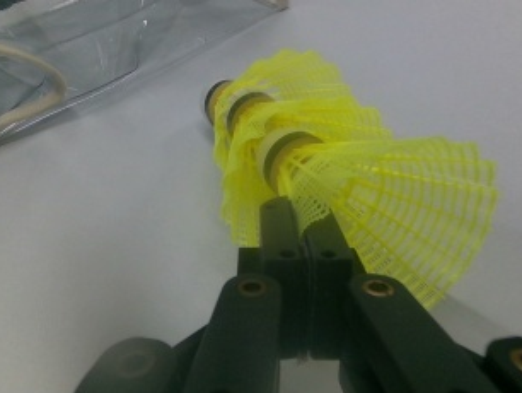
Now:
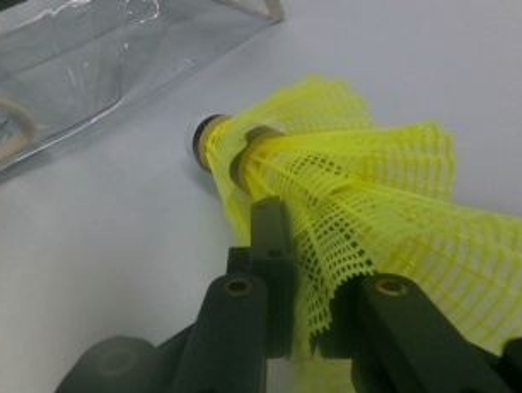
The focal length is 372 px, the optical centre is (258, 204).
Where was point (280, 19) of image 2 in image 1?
[285, 7]
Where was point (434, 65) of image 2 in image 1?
[411, 50]
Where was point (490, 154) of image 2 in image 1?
[443, 123]
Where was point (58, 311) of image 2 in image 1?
[76, 227]
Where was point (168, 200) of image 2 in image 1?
[170, 150]
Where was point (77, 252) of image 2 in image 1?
[94, 185]
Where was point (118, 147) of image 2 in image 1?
[133, 108]
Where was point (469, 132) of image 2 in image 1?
[429, 105]
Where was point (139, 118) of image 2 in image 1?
[153, 86]
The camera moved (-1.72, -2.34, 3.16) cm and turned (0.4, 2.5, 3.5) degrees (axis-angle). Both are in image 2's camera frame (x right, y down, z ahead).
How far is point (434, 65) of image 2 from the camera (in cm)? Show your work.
Match in image 1: (411, 50)
Lens distortion: small
Corrected for the turn = (411, 50) rotated by (-0.4, -2.5, -3.5) degrees = (383, 47)
Disparity in x = 383 - 434 = -51 px
Pixels from centre = 383 - 258 = 125 px
Depth = (focal length · move right - pixels from centre · move ahead) / disparity = (372 · (-1.72) - 125 · 3.16) / (-51) = (-639.84 - 395) / (-51) = -1034.84 / (-51) = 20.3 cm
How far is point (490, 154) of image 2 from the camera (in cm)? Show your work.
Match in image 1: (443, 123)
Lens distortion: small
Corrected for the turn = (443, 123) rotated by (-0.4, -2.5, -3.5) degrees = (418, 117)
Disparity in x = 418 - 490 = -72 px
Pixels from centre = 418 - 258 = 160 px
Depth = (focal length · move right - pixels from centre · move ahead) / disparity = (372 · (-1.72) - 160 · 3.16) / (-72) = (-639.84 - 505.6) / (-72) = -1145.44 / (-72) = 15.9 cm
